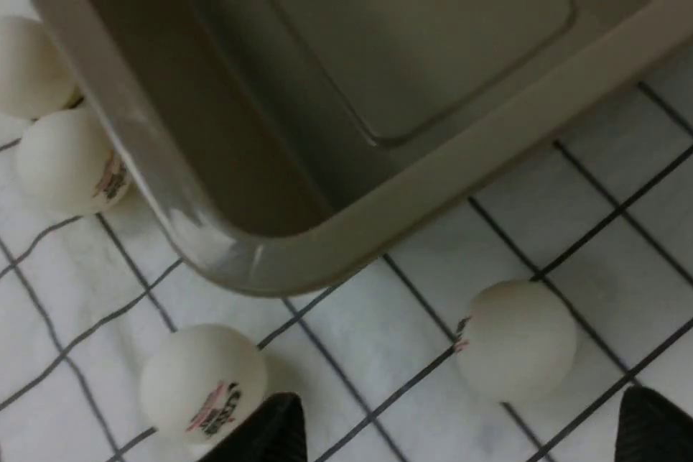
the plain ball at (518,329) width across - 3.9 centimeters.
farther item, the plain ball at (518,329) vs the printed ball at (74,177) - The printed ball.
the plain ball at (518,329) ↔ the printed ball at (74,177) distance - 17.1 centimeters.
